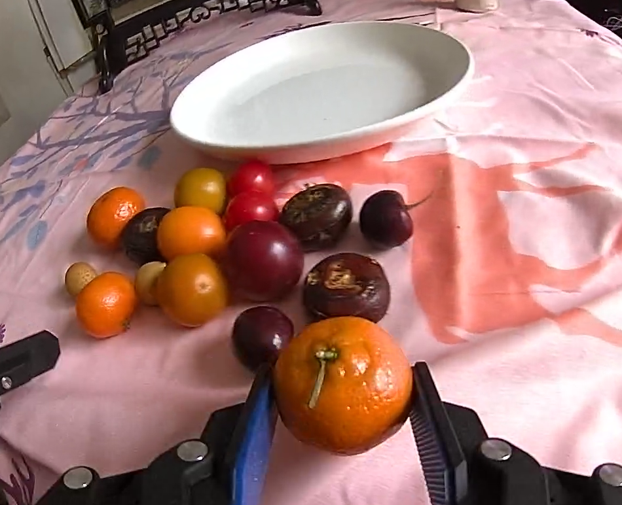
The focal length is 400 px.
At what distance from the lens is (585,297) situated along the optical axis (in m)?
0.154

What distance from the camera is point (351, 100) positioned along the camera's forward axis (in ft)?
1.026

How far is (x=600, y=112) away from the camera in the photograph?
0.237 metres

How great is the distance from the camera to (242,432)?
0.081 meters

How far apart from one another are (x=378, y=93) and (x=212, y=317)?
22.8 centimetres

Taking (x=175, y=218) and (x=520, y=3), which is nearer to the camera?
(x=175, y=218)

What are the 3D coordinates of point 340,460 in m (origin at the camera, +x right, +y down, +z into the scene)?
(0.009, 0.072, 0.126)

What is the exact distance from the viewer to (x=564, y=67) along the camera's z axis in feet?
0.984

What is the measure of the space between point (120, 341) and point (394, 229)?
15.9 cm

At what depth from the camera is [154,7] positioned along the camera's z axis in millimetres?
563

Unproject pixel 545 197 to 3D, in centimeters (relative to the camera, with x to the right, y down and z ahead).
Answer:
(13.3, -3.3, 20.0)

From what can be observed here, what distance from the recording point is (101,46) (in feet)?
1.832

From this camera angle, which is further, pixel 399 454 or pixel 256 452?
pixel 399 454

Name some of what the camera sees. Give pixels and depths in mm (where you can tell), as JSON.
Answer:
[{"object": "plate", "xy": [450, 75]}, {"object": "orange", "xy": [343, 394], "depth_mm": 95}]

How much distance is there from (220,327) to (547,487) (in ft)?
0.542

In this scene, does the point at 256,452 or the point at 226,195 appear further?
the point at 226,195

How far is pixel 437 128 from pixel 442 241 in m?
0.109

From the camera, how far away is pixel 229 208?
219 millimetres
